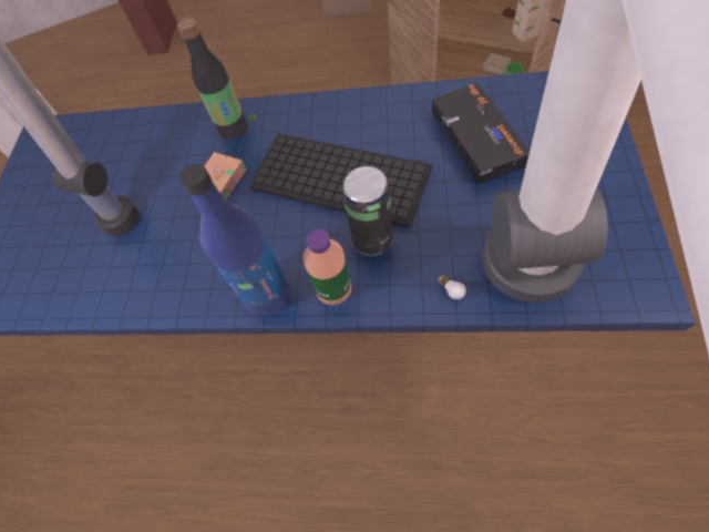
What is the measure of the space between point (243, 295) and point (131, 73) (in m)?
2.222

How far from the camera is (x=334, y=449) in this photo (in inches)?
56.54

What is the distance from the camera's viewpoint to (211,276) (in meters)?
0.786

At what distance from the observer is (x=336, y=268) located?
2.137ft

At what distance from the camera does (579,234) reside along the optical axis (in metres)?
0.607

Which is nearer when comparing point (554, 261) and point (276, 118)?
point (554, 261)

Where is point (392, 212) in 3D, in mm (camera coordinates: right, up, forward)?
(61, 89, 790)

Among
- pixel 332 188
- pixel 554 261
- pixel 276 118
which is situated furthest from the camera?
pixel 276 118

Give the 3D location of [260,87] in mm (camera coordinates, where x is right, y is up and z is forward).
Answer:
(-444, 844, 2228)

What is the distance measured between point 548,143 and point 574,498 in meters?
1.169

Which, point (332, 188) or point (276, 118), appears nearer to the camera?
point (332, 188)

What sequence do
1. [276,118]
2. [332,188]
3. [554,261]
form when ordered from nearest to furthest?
[554,261]
[332,188]
[276,118]

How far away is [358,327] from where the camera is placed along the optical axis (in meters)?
0.723

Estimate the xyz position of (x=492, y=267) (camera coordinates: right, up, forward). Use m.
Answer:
(0.198, -0.002, 0.707)

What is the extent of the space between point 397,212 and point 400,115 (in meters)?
0.230

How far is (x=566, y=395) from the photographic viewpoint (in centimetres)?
145.1

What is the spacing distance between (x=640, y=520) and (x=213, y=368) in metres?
1.294

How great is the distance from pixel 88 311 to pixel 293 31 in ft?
6.744

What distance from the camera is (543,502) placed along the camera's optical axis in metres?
1.326

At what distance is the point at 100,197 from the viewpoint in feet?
2.541

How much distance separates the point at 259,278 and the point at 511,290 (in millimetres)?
357

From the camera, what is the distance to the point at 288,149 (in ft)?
2.886
